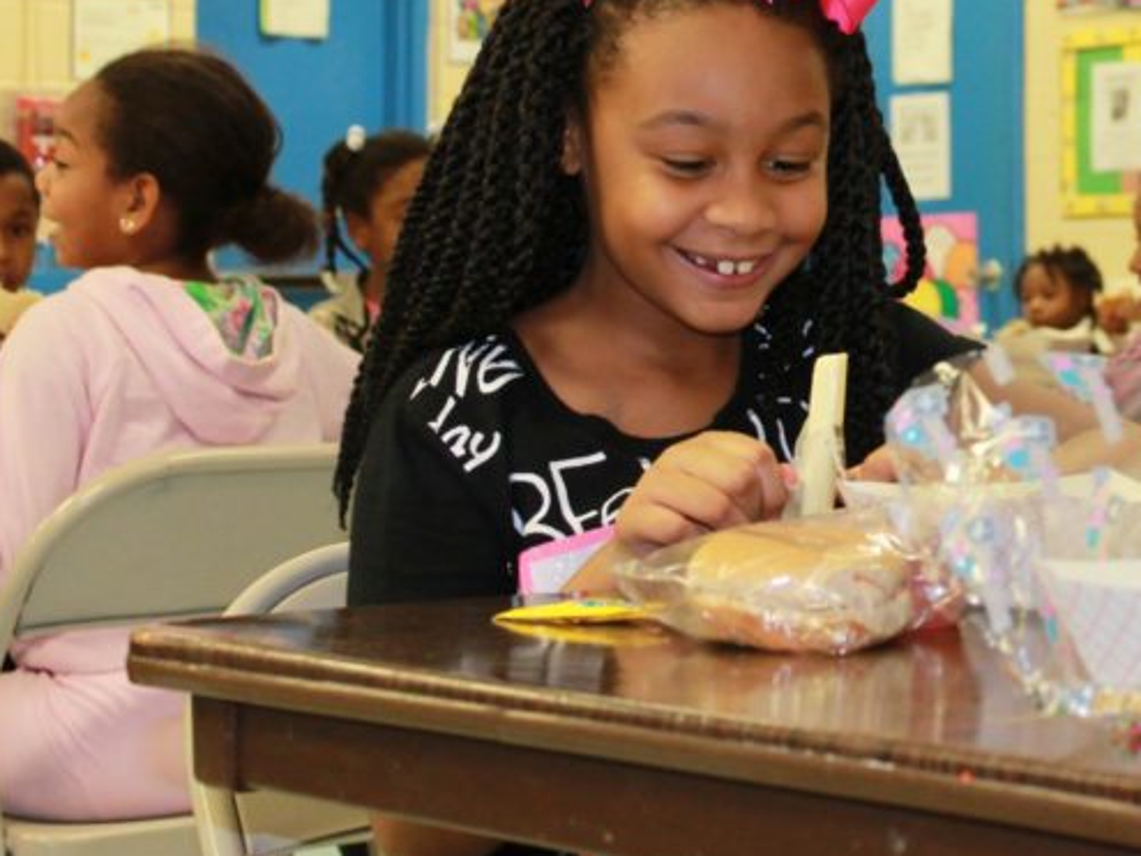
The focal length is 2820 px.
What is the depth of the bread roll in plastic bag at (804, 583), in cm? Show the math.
Edges: (642, 611), (943, 568)
Real size ≈ 12.7 cm
Apparent size = sqrt((943 - 642)^2 + (611 - 568)^2) = 304 px
Depth = focal length * real size / apparent size = 2820 * 12.7 / 304 = 117.8 cm
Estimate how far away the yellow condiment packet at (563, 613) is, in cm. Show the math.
Edges: (495, 616), (650, 616)
Real size ≈ 7.0 cm
Apparent size = 650 - 495 = 155 px
Depth = focal length * real size / apparent size = 2820 * 7.0 / 155 = 127.4 cm
